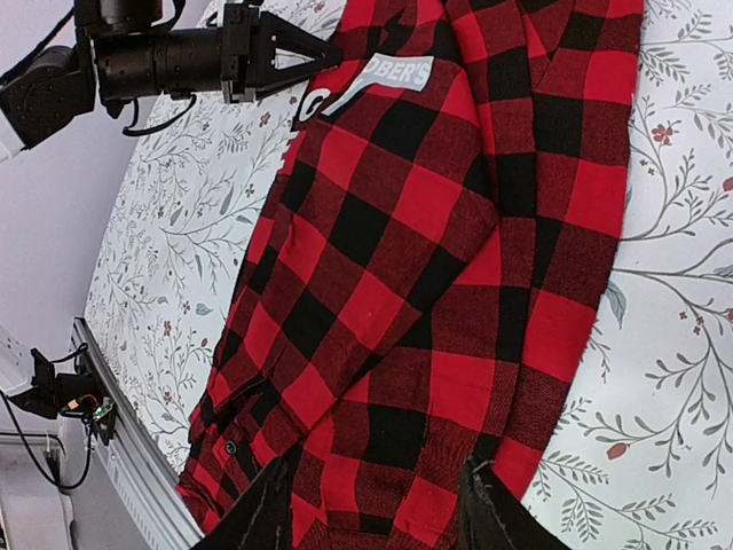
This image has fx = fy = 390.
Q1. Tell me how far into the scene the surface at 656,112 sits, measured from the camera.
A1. About 16.9 cm.

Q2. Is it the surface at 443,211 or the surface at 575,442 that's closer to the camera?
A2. The surface at 575,442.

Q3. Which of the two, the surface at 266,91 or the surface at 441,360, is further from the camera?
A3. The surface at 266,91.

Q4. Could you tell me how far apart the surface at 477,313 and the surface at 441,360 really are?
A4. About 3.2 cm.

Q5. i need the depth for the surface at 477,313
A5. About 19.9 cm.

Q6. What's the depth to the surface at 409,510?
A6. About 18.8 cm.

